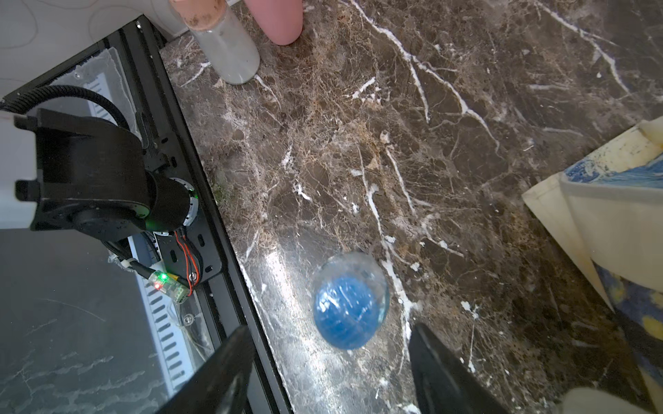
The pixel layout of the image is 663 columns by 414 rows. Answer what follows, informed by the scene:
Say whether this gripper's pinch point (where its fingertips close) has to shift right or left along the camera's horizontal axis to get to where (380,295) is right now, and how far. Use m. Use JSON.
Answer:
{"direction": "right", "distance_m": 0.023}

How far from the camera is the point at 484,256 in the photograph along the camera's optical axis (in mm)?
256

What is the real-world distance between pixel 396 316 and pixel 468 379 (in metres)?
0.204

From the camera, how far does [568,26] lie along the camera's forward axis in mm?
287

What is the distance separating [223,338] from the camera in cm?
27.9

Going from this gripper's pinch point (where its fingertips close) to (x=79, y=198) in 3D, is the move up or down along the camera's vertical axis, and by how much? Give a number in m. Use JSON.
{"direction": "up", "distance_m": 0.055}

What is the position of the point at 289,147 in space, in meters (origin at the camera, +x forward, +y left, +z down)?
(0.307, 0.054, -0.072)

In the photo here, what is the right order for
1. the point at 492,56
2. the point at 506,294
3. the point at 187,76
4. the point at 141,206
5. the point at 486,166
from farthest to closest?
the point at 187,76, the point at 492,56, the point at 486,166, the point at 506,294, the point at 141,206

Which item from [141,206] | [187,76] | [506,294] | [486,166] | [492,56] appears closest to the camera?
[141,206]

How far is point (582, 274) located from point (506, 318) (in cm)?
9.0

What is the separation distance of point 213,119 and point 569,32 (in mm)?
471

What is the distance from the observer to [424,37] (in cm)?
30.9

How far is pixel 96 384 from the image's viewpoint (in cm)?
28.3

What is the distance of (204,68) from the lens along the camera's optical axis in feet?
1.132

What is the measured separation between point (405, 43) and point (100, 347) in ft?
1.760

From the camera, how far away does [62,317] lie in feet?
0.994

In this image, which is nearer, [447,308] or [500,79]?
[447,308]

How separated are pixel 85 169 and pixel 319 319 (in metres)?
0.210

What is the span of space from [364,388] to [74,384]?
0.356 metres

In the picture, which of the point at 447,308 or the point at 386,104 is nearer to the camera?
the point at 447,308

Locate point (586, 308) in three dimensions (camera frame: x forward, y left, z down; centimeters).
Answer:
(23.7, -26.2, 9.8)

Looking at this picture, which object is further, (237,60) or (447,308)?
(237,60)

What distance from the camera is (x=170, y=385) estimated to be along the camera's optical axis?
0.273m

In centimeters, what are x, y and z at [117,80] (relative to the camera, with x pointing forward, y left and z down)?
(35.5, 32.7, -17.9)

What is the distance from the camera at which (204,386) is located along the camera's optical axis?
0.063 meters

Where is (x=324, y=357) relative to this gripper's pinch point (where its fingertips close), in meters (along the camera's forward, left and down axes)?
(0.165, 0.007, 0.108)

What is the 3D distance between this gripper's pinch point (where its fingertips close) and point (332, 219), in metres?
0.192
